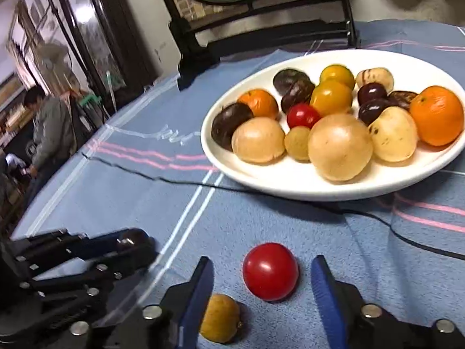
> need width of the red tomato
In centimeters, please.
3.4 centimetres
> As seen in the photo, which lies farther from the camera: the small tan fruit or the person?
The person
